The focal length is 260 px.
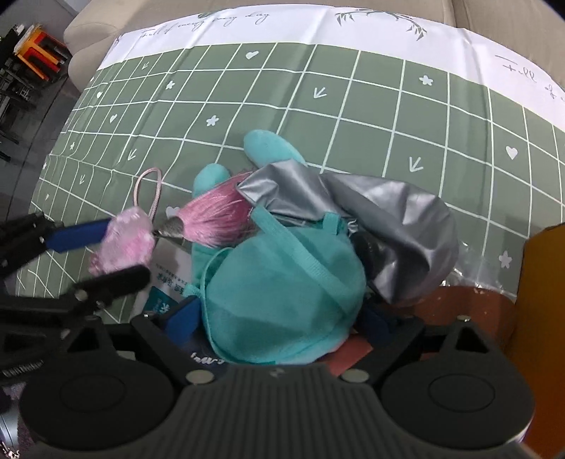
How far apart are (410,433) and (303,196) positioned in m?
0.148

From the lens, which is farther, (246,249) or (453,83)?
(453,83)

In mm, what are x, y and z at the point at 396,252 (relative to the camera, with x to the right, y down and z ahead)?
(66, 8, 140)

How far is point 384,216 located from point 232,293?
0.097m

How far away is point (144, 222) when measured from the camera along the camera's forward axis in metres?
0.155

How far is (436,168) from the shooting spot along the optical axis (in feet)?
0.563

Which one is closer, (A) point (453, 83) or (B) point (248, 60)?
(A) point (453, 83)

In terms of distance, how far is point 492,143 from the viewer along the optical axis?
16.0cm

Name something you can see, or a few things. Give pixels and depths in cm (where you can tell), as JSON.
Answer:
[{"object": "teal plush", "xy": [268, 148], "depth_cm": 18.7}, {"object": "printed packet", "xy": [165, 286], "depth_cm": 20.6}, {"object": "silver cloth", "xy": [395, 219]}, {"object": "teal mesh bag", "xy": [282, 300]}]

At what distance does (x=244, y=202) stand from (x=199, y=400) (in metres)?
0.142

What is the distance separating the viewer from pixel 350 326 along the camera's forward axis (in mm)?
121

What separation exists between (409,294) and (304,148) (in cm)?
13.4

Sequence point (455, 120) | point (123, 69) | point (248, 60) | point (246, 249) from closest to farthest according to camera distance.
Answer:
1. point (246, 249)
2. point (455, 120)
3. point (248, 60)
4. point (123, 69)

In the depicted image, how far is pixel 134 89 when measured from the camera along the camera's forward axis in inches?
11.17

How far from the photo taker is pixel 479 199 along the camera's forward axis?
0.521 feet

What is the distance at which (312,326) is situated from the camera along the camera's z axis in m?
0.121

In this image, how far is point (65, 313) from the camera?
9.1 centimetres

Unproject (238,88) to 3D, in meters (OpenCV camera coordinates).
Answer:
(-0.041, -0.149, 0.231)
